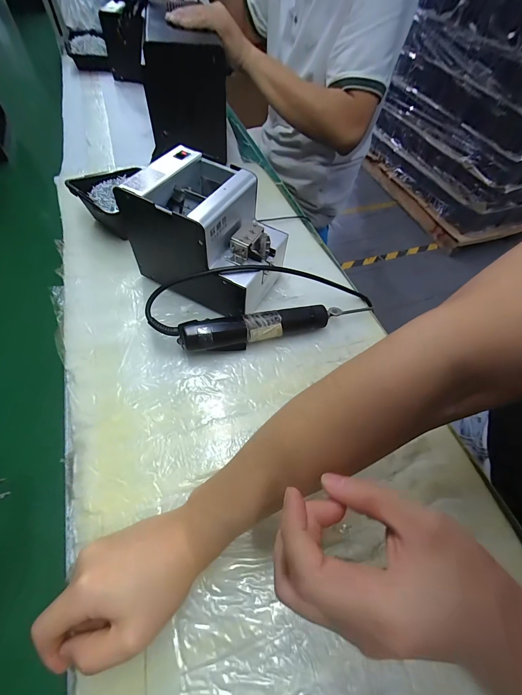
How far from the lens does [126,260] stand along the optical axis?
0.470m

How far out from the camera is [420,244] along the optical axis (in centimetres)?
175.9

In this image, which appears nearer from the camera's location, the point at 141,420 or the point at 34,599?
the point at 141,420

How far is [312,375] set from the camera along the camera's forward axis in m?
0.389

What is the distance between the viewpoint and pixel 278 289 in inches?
18.54

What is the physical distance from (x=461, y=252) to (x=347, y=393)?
1953 millimetres

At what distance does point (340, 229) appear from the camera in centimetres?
171.5

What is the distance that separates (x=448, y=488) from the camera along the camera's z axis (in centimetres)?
32.5

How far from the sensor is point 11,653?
81.5 cm

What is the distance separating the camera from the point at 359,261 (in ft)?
5.562

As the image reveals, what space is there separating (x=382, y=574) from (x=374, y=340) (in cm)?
32.5

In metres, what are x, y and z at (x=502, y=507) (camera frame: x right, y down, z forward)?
(0.263, 0.174, 0.323)

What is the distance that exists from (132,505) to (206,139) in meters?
0.664

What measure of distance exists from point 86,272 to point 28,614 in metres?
1.105

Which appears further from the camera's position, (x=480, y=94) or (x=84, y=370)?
(x=480, y=94)

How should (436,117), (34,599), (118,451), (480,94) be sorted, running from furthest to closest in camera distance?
(436,117), (480,94), (34,599), (118,451)

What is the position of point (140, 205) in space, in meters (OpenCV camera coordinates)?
(-0.138, -0.163, 0.340)

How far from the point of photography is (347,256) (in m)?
1.681

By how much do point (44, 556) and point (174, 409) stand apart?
112.3 cm

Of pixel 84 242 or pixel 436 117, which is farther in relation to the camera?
pixel 436 117

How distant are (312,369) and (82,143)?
72.1 centimetres

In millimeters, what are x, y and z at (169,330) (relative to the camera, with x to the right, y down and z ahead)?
(-113, -21, 367)

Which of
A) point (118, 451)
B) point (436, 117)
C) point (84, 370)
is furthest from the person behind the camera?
point (436, 117)
